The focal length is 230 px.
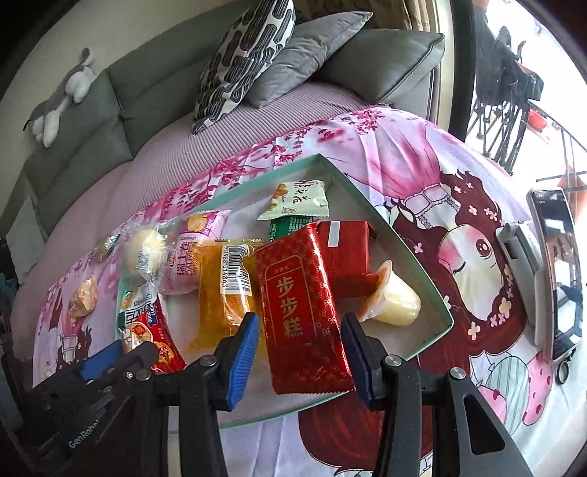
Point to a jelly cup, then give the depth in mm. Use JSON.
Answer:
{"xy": [392, 297], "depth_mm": 133}

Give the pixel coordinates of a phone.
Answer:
(557, 271)

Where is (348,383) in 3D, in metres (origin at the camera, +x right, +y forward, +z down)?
(0.029, 0.111, 0.071)

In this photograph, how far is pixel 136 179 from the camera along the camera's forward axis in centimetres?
42.1

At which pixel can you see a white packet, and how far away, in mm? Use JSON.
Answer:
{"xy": [297, 200], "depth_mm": 209}

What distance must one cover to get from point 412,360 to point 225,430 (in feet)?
0.516

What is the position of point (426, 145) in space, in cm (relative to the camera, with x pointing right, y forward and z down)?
(18.6, 25.6, -16.4)

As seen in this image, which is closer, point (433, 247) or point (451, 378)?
point (451, 378)

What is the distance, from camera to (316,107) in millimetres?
391

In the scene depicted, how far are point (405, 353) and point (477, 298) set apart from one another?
8.2 centimetres

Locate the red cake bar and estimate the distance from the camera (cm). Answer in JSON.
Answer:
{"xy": [301, 312], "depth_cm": 13.8}

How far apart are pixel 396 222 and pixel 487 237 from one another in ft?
0.339

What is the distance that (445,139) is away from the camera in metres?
0.257

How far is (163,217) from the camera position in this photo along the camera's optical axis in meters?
0.304

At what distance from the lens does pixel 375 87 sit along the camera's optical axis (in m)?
0.359

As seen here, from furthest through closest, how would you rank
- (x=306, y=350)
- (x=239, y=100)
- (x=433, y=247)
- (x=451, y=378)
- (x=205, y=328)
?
(x=239, y=100) → (x=433, y=247) → (x=205, y=328) → (x=306, y=350) → (x=451, y=378)

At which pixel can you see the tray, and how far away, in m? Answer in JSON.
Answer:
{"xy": [418, 289], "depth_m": 0.148}

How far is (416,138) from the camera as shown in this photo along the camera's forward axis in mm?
268

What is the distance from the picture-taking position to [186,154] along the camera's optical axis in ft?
1.308

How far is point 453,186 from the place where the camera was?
0.680 ft

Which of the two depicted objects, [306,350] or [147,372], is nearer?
[147,372]

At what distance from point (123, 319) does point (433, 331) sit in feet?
0.938
